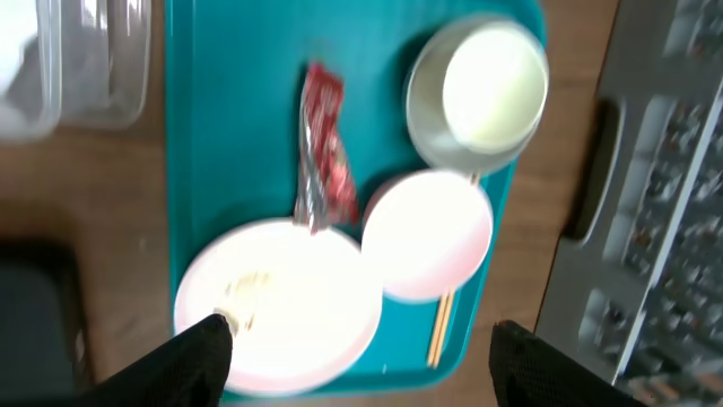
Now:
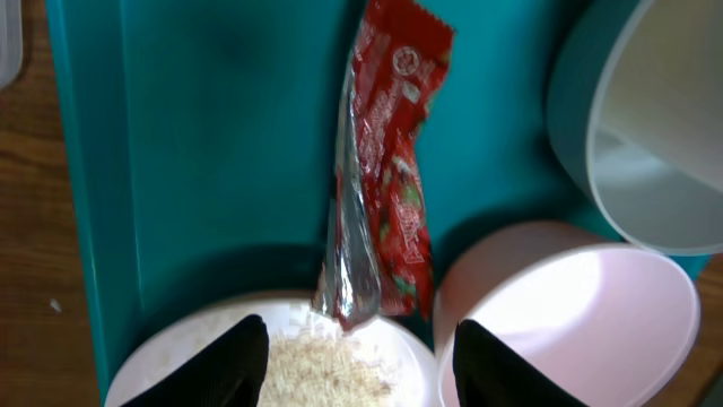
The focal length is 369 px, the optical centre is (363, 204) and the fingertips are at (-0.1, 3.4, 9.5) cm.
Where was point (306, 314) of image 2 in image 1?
[290, 227]
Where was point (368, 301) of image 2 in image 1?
[323, 217]
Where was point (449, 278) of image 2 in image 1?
[367, 207]
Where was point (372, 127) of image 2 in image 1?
[314, 126]
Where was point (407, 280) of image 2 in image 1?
[343, 206]
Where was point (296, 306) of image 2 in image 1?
[285, 223]
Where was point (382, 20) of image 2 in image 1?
[315, 75]
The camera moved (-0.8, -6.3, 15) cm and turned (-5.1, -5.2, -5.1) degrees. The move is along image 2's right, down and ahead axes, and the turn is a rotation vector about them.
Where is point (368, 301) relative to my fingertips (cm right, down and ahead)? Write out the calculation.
Same point in image 1: (323, 217)
Lens distortion: small
With the camera's turn undone = (323, 217) rotated by (5.1, 5.2, 5.1) degrees = (357, 182)
Disparity in y = 182 − 301 = -119 px
Pixels from centre = 182 − 204 = -22 px
Depth = (focal length × move down − pixels from centre × move ahead) ÷ disparity = (369 × (-6.3) − (-22) × 15) ÷ (-119) = (-2324.7 − (-330)) ÷ (-119) = -1994.7 ÷ (-119) = 16.8 cm
Right of the camera = (x − centre x) × depth ÷ focal length = (368 − 363) × 16.8 ÷ 369 = 0.2 cm
Down from the camera = (y − centre y) × depth ÷ focal length = (301 − 204) × 16.8 ÷ 369 = 4.4 cm
Offset = (right, down, depth) − fingertips = (0.2, 4.4, 16.8) − (-0.1, 3.4, 9.5) = (0.3, 1.0, 7.3) cm
Between the fingers? no
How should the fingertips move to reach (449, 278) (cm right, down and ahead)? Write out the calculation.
Same point in image 1: (367, 207)
Lens distortion: small
With the camera's turn undone = (367, 207) rotated by (5.1, 5.2, 5.1) degrees = (402, 176)
Disparity in y = 176 − 278 = -102 px
Pixels from centre = 176 − 204 = -28 px
Depth = (focal length × move down − pixels from centre × move ahead) ÷ disparity = (369 × (-6.3) − (-28) × 15) ÷ (-102) = (-2324.7 − (-420)) ÷ (-102) = -1904.7 ÷ (-102) = 18.7 cm
Right of the camera = (x − centre x) × depth ÷ focal length = (449 − 363) × 18.7 ÷ 369 = 4.4 cm
Down from the camera = (y − centre y) × depth ÷ focal length = (278 − 204) × 18.7 ÷ 369 = 3.8 cm
Offset = (right, down, depth) − fingertips = (4.4, 3.8, 18.7) − (-0.1, 3.4, 9.5) = (4.5, 0.4, 9.2) cm
Between the fingers? no
